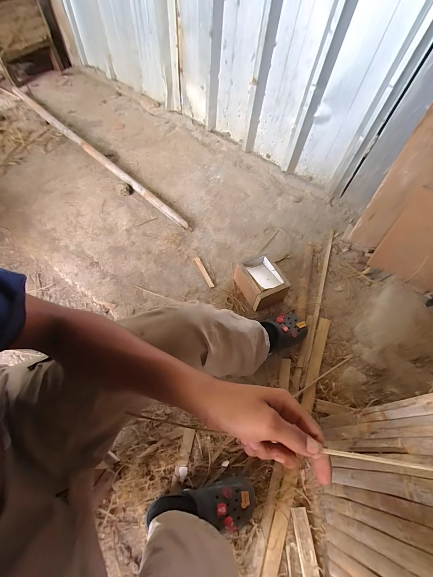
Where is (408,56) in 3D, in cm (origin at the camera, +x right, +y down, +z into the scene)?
(57.3, -69.1, 76.4)

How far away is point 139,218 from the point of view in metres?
1.09

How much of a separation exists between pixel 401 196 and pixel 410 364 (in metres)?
0.56

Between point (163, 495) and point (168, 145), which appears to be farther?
point (168, 145)

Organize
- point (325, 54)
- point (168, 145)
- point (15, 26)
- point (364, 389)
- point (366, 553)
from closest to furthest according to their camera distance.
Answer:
point (366, 553) → point (364, 389) → point (325, 54) → point (168, 145) → point (15, 26)

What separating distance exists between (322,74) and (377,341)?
0.96 m

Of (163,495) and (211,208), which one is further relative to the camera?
(211,208)

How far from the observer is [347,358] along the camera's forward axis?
814mm

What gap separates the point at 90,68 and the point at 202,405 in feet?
7.39

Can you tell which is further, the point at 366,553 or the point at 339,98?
the point at 339,98

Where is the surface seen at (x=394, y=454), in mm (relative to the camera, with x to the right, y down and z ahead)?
(295, 274, 424)

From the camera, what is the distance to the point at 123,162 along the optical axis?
1.32 metres

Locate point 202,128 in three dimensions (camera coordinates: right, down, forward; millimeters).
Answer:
(-75, -874, 1397)

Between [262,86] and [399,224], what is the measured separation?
2.610 ft

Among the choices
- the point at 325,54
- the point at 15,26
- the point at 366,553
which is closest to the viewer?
the point at 366,553

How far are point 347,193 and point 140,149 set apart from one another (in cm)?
102.6

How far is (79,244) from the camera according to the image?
1009mm

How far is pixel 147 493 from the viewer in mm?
626

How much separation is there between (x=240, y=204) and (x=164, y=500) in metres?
1.07

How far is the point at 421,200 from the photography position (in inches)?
32.78

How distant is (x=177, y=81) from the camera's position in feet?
4.50

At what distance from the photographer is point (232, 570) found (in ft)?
1.45

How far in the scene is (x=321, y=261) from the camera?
1.02m
